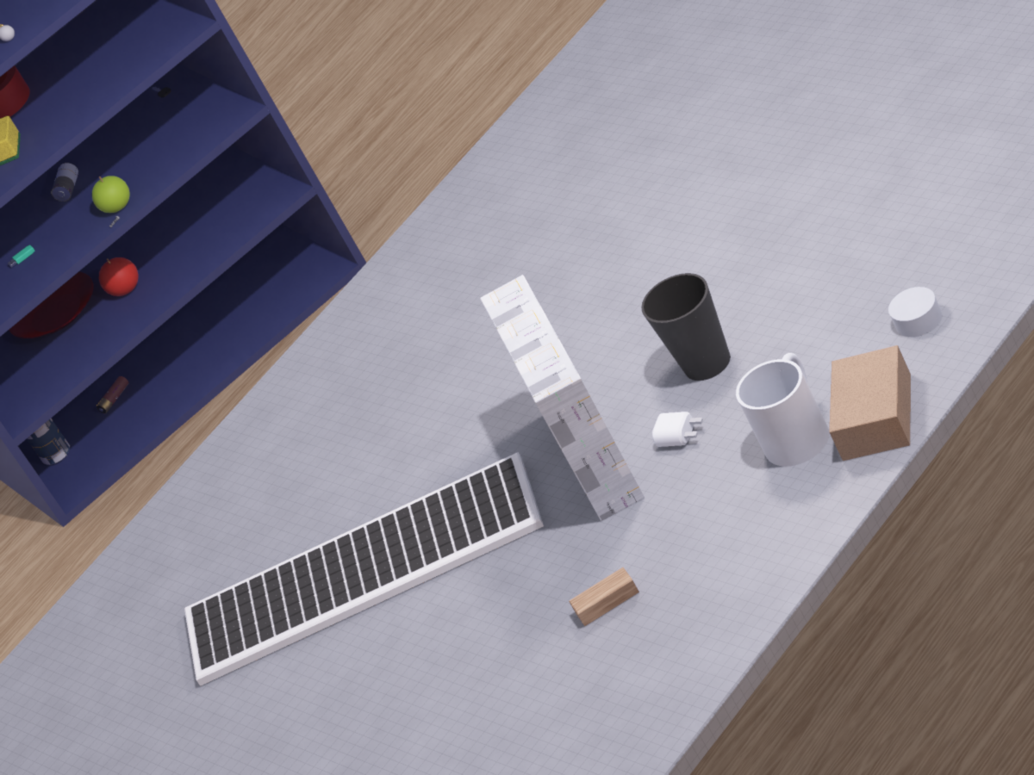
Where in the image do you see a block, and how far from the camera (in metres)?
(604, 596), 3.404 metres

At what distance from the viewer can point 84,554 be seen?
16.779 feet

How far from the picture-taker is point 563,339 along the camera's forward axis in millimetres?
3799

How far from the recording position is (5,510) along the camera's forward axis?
17.371 feet

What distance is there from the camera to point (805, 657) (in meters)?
4.288

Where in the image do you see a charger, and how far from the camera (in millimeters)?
(675, 429), 3554 millimeters

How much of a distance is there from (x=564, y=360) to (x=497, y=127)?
81.1cm

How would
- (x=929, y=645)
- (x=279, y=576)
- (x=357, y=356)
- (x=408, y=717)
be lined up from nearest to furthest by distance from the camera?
(x=408, y=717) → (x=279, y=576) → (x=357, y=356) → (x=929, y=645)

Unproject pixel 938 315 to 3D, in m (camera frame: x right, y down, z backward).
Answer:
(0.473, -0.081, -3.540)

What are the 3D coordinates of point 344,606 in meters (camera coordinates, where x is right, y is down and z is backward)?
(-0.196, 0.248, -3.580)

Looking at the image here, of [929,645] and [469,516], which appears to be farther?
[929,645]

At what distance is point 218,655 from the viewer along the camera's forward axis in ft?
11.816

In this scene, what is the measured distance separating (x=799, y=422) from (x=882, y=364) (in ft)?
0.378

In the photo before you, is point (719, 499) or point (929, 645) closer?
point (719, 499)

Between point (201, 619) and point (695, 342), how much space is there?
25.88 inches

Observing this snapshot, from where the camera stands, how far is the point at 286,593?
363.3 centimetres

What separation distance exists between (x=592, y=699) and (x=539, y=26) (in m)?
2.586

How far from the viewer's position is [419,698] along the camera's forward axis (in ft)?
11.280

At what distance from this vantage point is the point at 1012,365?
4545mm
